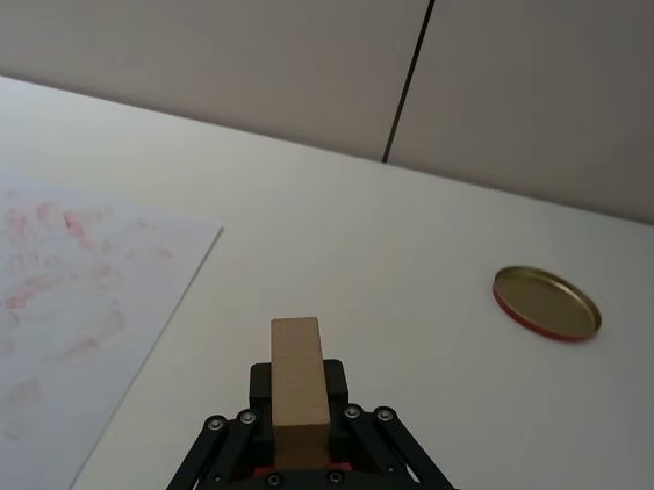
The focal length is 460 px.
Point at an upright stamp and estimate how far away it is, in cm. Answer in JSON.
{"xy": [296, 380], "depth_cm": 14.8}
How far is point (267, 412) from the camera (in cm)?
14.9
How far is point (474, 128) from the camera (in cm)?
43.2
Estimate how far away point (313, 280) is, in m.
0.283
